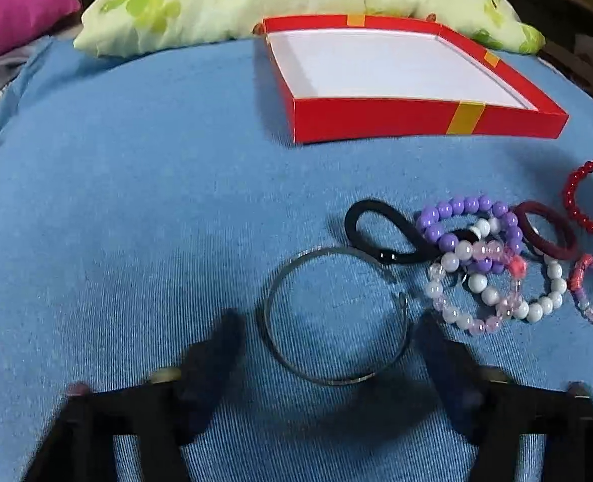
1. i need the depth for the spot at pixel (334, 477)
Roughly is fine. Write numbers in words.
nine centimetres
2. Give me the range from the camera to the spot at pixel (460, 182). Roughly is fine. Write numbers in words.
seventeen centimetres
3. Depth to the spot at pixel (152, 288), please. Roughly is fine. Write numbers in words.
fourteen centimetres
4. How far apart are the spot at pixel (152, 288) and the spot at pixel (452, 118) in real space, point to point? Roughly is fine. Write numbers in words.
twenty-two centimetres
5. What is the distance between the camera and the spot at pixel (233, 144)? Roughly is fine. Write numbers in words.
twenty centimetres
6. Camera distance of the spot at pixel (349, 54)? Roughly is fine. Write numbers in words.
twenty-nine centimetres
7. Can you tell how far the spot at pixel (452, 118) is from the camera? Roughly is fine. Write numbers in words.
nineteen centimetres
